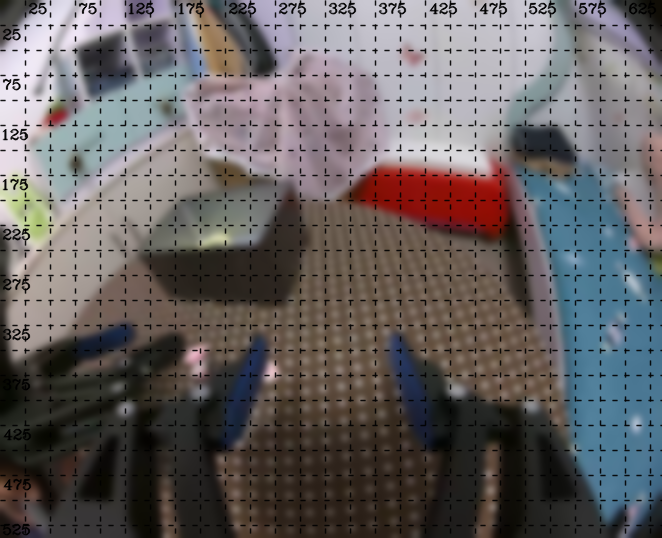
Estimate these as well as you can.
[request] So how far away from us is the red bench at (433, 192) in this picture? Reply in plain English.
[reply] Looking through the camera, the red bench at (433, 192) is about 113.8 centimeters away.
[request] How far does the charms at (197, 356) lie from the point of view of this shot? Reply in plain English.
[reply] The charms at (197, 356) appear at a camera distance of 18.7 centimeters.
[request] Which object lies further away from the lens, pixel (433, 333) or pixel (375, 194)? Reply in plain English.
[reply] Comparing pixel (433, 333) with pixel (375, 194), the object at greater depth is pixel (375, 194).
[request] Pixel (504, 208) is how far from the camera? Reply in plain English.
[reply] From where the picture was taken, pixel (504, 208) is about 102.6 centimeters away.
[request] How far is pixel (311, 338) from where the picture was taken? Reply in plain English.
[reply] The image puts pixel (311, 338) at a depth of 19.4 centimeters.
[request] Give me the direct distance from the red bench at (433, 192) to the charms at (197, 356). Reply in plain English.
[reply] In the real scene, the red bench at (433, 192) and the charms at (197, 356) are separated by 119.5 centimeters, point to point.
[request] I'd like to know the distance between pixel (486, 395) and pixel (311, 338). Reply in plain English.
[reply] The real-world distance between pixel (486, 395) and pixel (311, 338) is approximately 13.3 centimeters.
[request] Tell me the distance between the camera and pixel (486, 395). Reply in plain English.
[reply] From the lens, pixel (486, 395) is about 13.9 centimeters away.
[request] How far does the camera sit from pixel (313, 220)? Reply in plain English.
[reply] The depth of pixel (313, 220) is 30.5 centimeters.
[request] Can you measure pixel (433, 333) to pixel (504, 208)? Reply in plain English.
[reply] The actual distance between pixel (433, 333) and pixel (504, 208) is close to 116.8 centimeters.
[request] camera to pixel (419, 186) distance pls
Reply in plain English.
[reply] From the lens, pixel (419, 186) is about 114.6 centimeters away.
